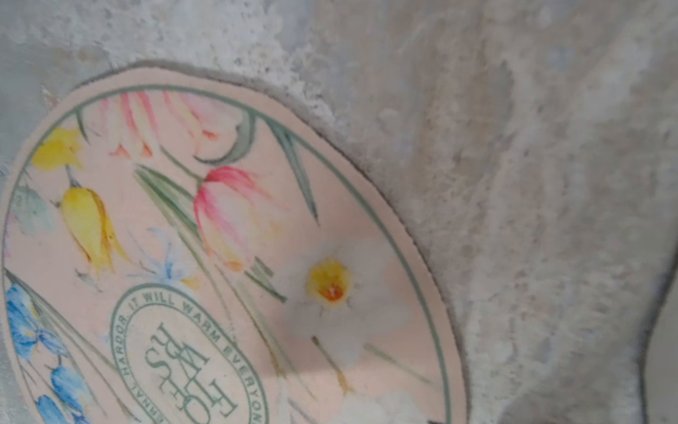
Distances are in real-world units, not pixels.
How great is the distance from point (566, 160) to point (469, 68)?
0.027 metres

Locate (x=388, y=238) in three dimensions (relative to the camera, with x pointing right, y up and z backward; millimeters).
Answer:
(13, -6, -92)

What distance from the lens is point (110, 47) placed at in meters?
0.113

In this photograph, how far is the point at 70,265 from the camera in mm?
139

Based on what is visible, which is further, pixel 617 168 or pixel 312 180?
pixel 312 180

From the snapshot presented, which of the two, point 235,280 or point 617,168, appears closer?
point 617,168

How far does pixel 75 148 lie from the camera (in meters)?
0.126

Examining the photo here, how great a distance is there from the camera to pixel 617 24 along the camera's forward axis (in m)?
0.067

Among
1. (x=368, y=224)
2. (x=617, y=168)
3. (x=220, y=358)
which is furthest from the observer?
(x=220, y=358)

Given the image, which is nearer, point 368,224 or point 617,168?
point 617,168

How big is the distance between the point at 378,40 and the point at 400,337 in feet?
0.223

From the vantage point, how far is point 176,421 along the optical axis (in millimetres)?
136

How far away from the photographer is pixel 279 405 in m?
0.117

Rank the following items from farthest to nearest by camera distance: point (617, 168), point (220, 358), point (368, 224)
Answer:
1. point (220, 358)
2. point (368, 224)
3. point (617, 168)

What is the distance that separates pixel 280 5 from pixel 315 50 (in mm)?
13

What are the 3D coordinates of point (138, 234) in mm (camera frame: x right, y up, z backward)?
(-64, -7, -124)

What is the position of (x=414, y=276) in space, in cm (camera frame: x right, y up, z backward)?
(1.9, -1.5, -9.2)

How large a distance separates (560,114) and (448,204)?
2.8 centimetres

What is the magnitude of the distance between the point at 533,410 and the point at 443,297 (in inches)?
1.32

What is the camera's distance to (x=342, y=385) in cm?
10.7

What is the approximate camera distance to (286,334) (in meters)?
0.110

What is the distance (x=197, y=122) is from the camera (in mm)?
107

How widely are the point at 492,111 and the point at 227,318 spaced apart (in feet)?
0.304
